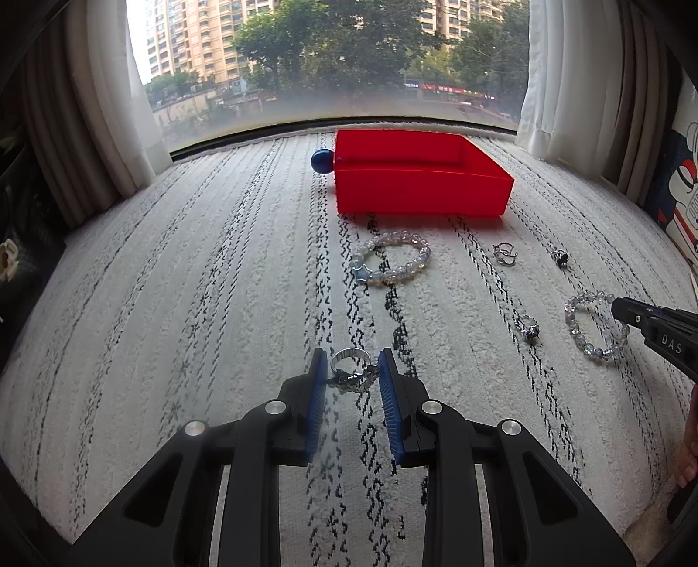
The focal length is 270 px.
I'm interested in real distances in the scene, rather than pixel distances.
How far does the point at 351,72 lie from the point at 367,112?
114 millimetres

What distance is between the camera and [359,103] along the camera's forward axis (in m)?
0.527

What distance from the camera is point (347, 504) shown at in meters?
0.107

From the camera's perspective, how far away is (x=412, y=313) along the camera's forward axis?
191 millimetres

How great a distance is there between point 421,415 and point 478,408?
0.090 meters

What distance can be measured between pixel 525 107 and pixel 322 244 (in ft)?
2.082

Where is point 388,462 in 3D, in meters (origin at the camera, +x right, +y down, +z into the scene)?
(0.022, 0.093, 0.122)

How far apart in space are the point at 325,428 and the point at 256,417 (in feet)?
0.256

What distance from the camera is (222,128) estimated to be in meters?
0.529

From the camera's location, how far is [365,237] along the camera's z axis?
0.837 ft

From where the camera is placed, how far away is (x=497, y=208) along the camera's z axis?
26.6 cm

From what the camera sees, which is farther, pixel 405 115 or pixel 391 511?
pixel 405 115

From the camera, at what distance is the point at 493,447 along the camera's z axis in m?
0.062

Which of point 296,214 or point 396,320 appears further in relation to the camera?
point 296,214

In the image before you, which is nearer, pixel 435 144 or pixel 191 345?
pixel 191 345

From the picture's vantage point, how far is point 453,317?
187mm

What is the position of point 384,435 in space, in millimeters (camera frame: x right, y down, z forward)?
(20, 81, 133)

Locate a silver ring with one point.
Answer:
(351, 371)
